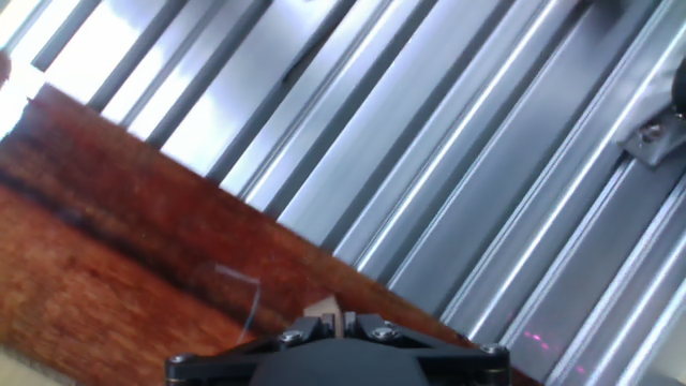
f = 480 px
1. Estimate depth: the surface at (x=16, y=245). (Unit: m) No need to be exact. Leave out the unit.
0.28
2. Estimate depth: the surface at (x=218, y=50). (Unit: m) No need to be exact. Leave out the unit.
0.29
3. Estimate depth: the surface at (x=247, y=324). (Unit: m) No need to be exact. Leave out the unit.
0.29
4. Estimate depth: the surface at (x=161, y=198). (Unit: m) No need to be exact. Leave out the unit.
0.29
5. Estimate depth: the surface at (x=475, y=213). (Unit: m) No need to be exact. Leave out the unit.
0.30
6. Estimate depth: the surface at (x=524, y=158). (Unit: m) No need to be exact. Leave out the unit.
0.30
